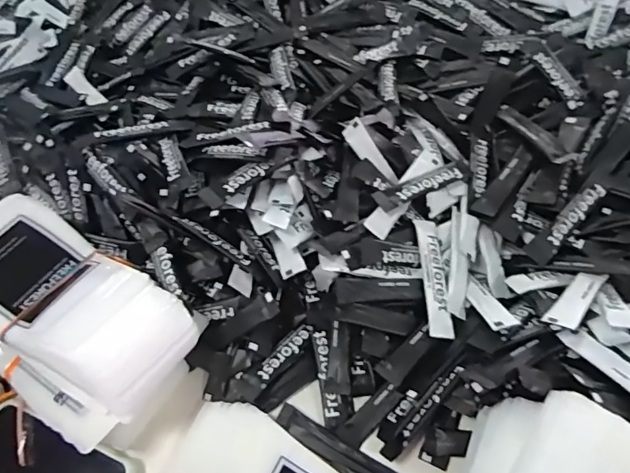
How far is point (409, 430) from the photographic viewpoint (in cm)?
41.0

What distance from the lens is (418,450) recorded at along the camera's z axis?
415 millimetres

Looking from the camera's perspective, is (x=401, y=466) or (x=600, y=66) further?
(x=600, y=66)

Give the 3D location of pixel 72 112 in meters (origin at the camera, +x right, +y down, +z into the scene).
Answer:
(-0.309, -0.157, 0.587)

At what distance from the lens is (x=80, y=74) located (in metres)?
0.642

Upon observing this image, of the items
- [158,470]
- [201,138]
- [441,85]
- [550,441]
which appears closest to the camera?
[550,441]

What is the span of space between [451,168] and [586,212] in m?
0.133

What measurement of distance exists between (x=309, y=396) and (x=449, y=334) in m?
0.142

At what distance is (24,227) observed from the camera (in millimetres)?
441

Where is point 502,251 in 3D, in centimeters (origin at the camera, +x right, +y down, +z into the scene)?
(19.4, 1.6, 51.8)

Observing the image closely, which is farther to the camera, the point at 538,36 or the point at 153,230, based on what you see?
the point at 538,36

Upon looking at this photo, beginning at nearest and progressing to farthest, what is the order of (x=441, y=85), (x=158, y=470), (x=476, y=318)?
1. (x=158, y=470)
2. (x=476, y=318)
3. (x=441, y=85)

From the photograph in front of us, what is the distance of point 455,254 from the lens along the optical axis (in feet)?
1.579

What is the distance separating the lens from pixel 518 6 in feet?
2.122

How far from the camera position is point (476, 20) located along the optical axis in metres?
0.633

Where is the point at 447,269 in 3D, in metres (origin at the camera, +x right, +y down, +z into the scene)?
(0.129, 0.033, 0.482)

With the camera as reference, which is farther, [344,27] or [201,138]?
[344,27]

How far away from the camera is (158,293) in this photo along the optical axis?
40.2 cm

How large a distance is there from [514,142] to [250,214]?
307mm

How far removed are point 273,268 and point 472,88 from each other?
0.325 m

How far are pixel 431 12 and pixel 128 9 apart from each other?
0.421 metres

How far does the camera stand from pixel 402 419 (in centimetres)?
41.5

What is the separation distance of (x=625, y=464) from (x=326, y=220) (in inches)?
11.59
